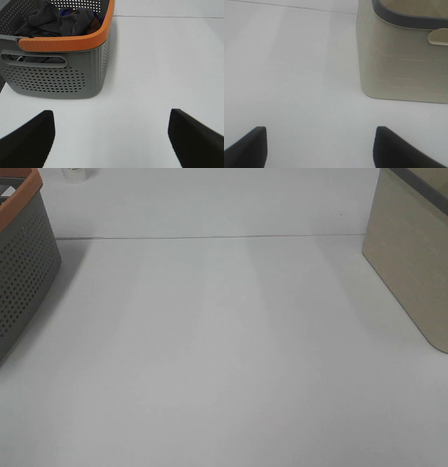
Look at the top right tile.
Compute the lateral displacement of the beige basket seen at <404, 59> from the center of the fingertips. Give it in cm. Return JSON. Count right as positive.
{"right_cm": 14.4}
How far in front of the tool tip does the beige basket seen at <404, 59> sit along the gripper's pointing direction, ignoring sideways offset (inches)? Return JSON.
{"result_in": 8.9}
